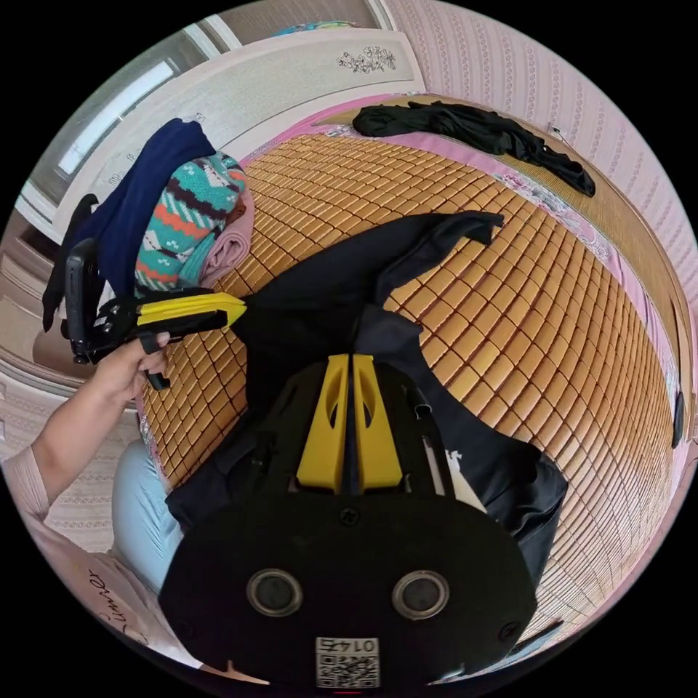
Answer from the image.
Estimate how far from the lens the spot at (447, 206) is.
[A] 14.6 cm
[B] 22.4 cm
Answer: B
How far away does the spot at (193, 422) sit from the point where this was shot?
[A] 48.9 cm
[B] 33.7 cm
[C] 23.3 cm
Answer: C
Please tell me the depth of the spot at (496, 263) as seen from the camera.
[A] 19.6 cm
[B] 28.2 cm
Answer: A
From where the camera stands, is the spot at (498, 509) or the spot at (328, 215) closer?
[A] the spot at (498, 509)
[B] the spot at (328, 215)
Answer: A
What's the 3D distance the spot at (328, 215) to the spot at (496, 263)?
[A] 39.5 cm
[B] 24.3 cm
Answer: B
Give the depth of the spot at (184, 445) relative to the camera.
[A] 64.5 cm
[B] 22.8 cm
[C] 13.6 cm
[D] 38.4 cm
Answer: B
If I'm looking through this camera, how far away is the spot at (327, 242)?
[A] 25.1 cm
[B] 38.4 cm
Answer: A
